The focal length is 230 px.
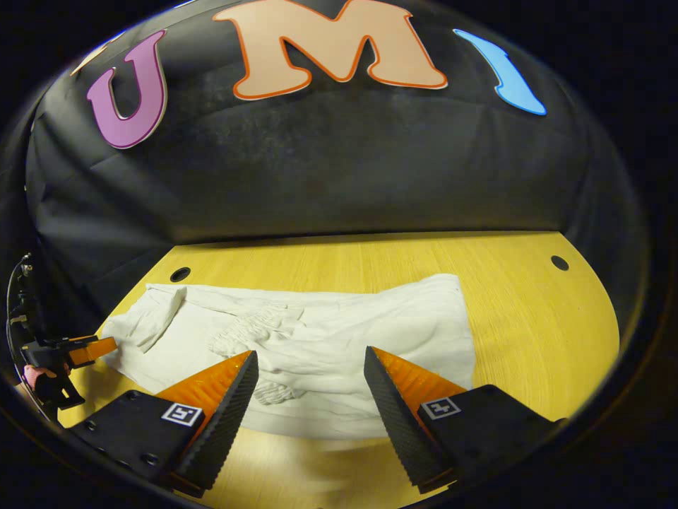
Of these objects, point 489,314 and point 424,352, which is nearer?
point 424,352

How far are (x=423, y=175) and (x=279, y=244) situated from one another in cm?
34.5

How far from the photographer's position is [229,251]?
49.2 cm

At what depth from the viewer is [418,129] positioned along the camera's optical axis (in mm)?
315

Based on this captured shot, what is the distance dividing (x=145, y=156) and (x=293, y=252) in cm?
41.0

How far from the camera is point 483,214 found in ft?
1.35

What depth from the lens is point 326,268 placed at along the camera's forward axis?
1.343ft

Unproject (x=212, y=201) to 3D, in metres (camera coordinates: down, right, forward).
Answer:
(-0.126, -0.254, 0.401)

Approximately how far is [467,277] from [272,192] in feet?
1.30

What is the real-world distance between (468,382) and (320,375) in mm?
159

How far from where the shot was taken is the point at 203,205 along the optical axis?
1.328 feet

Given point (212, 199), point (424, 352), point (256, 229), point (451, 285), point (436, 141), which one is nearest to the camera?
point (424, 352)

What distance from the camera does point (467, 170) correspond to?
13.90 inches

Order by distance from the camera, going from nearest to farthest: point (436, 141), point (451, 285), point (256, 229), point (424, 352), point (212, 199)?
point (424, 352), point (451, 285), point (436, 141), point (212, 199), point (256, 229)

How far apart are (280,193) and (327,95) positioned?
22.4 cm

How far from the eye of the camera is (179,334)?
0.27 meters

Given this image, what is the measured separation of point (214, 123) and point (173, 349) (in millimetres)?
430

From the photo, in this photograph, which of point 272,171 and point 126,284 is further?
point 126,284

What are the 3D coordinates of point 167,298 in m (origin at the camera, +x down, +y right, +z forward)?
(0.097, -0.328, 0.339)

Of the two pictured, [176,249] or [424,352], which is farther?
[176,249]

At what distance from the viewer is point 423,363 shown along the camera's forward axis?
191 millimetres

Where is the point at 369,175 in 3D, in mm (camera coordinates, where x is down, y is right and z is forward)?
(-157, 58, 377)

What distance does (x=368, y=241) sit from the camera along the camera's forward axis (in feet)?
1.56
